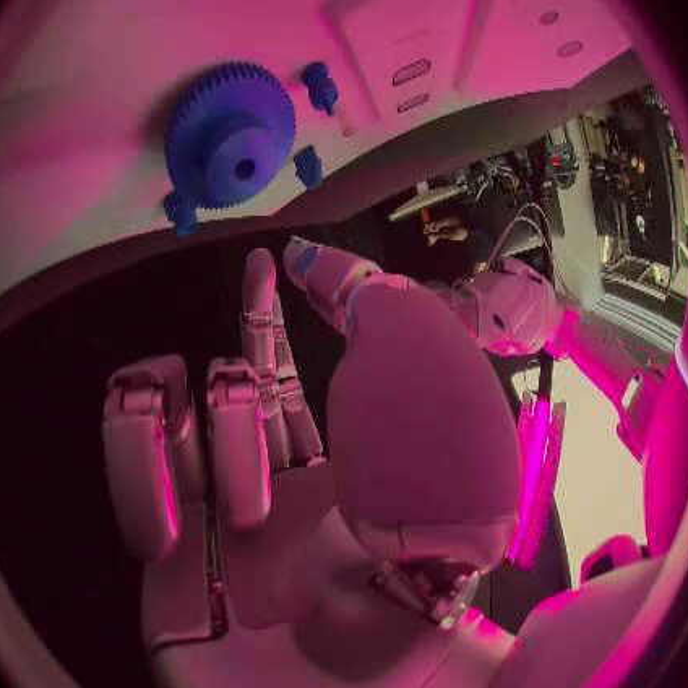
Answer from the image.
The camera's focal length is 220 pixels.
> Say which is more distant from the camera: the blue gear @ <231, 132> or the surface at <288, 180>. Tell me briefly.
It's the surface at <288, 180>.
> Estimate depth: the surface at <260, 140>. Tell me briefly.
66 millimetres.
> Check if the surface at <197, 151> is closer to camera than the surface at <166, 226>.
yep
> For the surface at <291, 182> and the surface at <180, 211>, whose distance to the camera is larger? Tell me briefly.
Probably the surface at <291, 182>.
